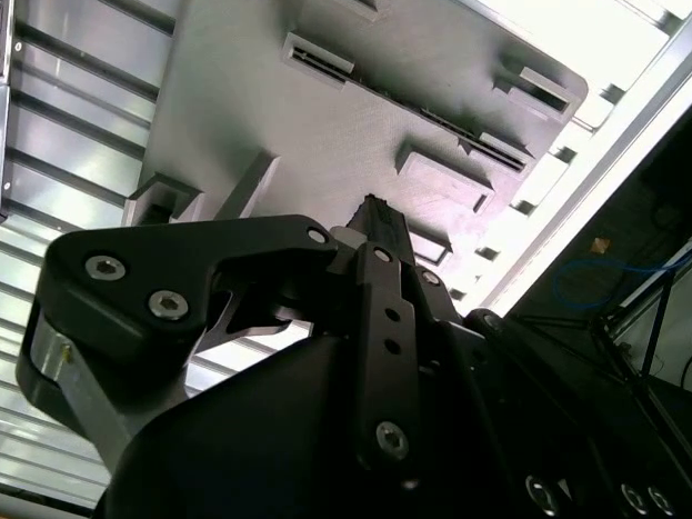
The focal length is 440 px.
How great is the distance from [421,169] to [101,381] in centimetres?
21.3

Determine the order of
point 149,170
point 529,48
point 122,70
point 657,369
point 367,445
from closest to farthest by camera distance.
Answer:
1. point 367,445
2. point 529,48
3. point 122,70
4. point 149,170
5. point 657,369

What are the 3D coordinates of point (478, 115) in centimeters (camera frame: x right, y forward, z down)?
(7.4, 24.5, -8.1)

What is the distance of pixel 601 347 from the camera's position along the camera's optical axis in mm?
1186

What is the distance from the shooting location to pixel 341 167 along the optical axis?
265mm

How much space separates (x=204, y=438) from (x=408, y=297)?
0.074 m

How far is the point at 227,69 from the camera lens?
0.784 ft

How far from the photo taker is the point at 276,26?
0.742 feet

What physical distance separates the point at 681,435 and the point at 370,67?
1124mm

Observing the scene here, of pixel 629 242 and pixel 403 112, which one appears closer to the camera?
pixel 403 112

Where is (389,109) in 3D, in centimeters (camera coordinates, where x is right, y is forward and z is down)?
(2.4, 24.6, -8.4)

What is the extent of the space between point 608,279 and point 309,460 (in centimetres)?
141.7

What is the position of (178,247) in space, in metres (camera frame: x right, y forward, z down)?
(-0.034, 0.089, -0.003)

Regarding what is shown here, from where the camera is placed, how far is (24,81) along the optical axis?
25.4 cm

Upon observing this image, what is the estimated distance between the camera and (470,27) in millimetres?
223

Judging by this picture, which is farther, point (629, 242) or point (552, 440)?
point (629, 242)

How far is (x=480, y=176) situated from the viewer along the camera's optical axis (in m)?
0.263

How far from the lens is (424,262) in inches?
11.48

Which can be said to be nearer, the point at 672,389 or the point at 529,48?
the point at 529,48

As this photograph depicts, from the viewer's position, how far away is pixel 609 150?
0.850 ft

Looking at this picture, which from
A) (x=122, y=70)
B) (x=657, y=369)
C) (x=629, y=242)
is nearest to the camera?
(x=122, y=70)

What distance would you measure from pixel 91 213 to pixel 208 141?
0.107m

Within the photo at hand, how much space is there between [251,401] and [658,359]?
61.52 inches
